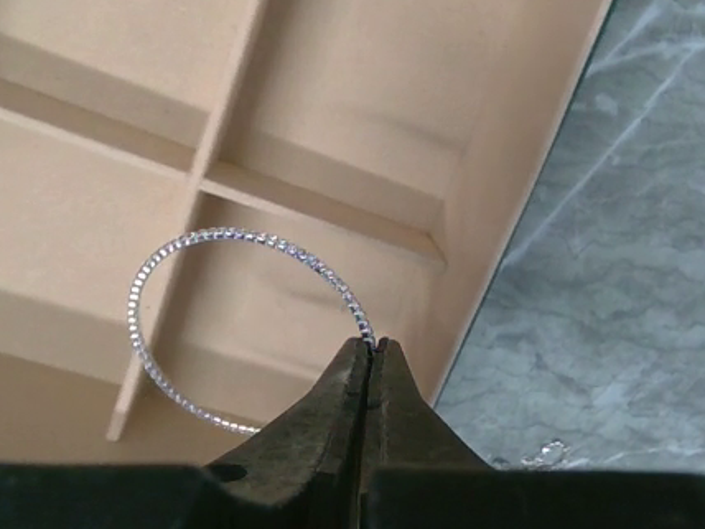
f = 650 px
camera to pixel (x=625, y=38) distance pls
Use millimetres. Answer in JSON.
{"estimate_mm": 195}

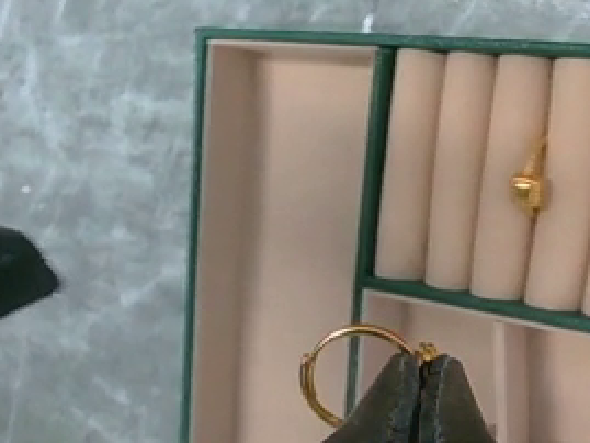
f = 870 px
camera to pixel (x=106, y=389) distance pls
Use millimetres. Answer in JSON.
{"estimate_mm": 351}

